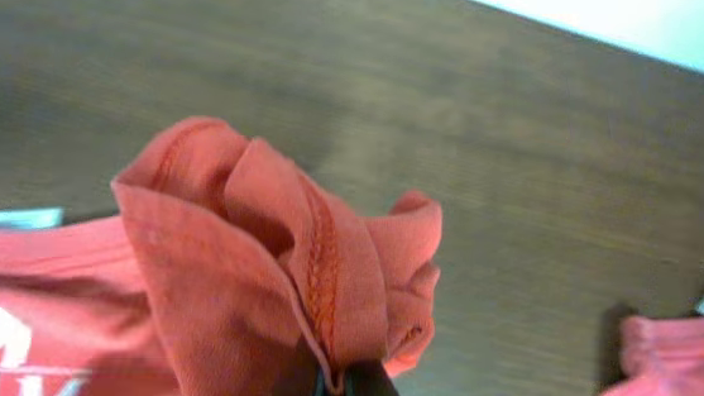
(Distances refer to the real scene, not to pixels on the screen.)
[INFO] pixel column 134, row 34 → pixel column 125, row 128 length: 60mm
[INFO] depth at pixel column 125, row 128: 226mm
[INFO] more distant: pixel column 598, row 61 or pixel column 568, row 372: pixel column 598, row 61
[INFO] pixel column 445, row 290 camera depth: 241mm
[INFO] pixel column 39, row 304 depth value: 189mm
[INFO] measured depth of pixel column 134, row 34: 239mm
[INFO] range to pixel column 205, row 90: 240mm
